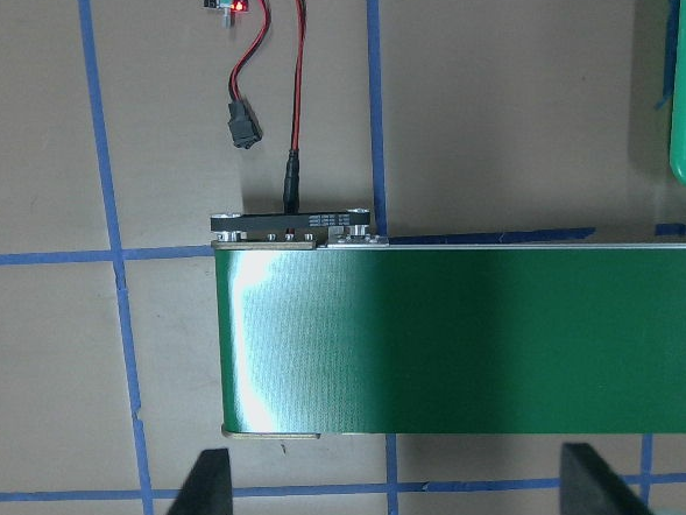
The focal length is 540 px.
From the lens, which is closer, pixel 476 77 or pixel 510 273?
pixel 510 273

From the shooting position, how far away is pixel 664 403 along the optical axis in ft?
1.366

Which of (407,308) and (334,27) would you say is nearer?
(407,308)

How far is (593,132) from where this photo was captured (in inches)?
18.01

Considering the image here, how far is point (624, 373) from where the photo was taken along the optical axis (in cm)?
41.4

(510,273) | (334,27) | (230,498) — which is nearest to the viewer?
(230,498)

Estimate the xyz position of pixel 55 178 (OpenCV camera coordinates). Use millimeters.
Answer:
(-255, -70, 482)

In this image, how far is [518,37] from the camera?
0.448 metres

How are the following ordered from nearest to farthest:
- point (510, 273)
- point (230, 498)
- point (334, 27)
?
1. point (230, 498)
2. point (510, 273)
3. point (334, 27)

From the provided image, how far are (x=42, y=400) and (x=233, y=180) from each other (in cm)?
28.4

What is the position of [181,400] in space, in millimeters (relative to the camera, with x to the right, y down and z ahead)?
(-153, 135, 513)

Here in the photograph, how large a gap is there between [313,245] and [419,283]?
3.37 inches

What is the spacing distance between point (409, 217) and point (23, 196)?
344 millimetres

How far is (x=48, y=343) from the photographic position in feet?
1.667

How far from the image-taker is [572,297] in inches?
15.99

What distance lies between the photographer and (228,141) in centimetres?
47.0

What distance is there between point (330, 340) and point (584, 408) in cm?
20.6

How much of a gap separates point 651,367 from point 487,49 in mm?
286

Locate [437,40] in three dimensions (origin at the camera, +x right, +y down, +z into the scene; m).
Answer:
(0.078, -0.181, 0.450)

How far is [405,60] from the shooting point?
0.454m

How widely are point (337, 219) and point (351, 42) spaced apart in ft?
0.496

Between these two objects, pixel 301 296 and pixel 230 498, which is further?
pixel 301 296

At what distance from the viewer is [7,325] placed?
507 millimetres
